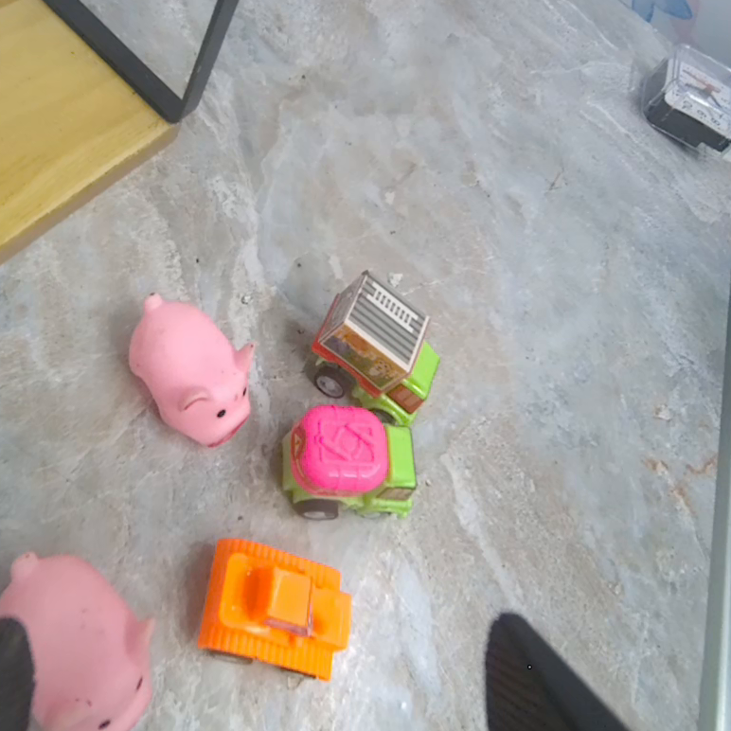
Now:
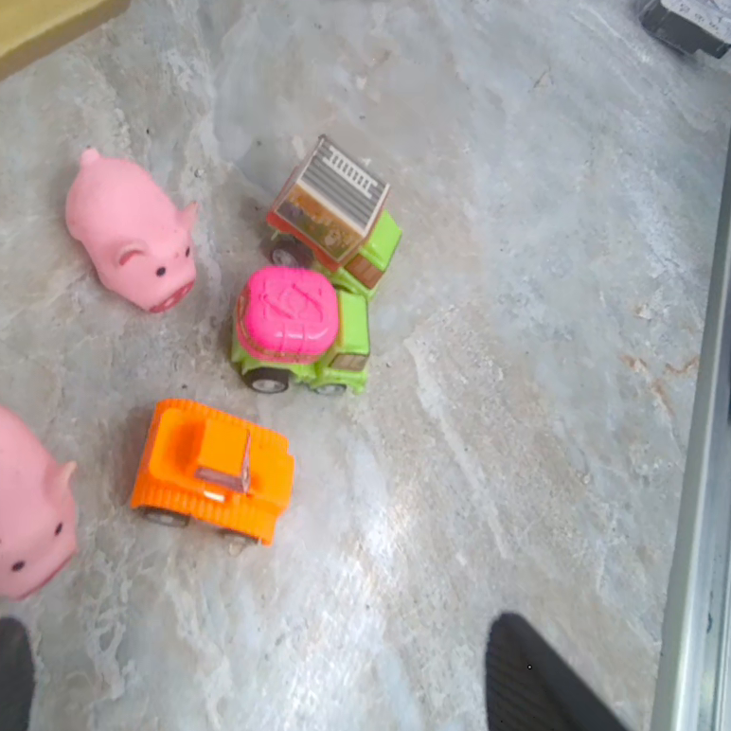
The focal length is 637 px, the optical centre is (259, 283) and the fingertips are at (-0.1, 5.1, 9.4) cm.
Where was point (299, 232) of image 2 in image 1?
[345, 363]
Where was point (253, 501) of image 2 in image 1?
[315, 643]
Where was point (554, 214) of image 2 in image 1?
[574, 318]
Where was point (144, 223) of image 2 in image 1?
[206, 369]
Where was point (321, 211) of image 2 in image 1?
[367, 348]
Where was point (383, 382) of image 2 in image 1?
[424, 501]
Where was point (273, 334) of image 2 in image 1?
[328, 474]
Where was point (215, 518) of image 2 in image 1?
[279, 660]
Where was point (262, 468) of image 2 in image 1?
[324, 610]
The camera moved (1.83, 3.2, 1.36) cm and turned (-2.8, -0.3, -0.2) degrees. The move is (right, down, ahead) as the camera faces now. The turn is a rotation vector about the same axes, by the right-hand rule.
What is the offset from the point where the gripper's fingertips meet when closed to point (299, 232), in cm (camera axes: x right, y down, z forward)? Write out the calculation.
Match in image 1: (345, 363)
Lens distortion: small, but non-square pixels can throw off triangulation
Depth by eye ≈ 21.9 cm
Right of the camera ≈ 1.4 cm
Down from the camera ≈ -1.6 cm
From the fingertips = (right, down, depth) - fingertips = (1.4, -1.6, 21.9) - (-0.1, 5.1, 9.4) = (1.5, -6.7, 12.5) cm
Between the fingers? no
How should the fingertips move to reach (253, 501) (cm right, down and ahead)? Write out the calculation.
Match in image 1: (315, 643)
Lens distortion: small, but non-square pixels can throw off triangulation
Depth by eye ≈ 17.5 cm
Right of the camera ≈ -0.2 cm
Down from the camera ≈ 5.6 cm
From the fingertips = (right, down, depth) - fingertips = (-0.2, 5.6, 17.5) - (-0.1, 5.1, 9.4) = (-0.1, 0.5, 8.1) cm
Between the fingers? no
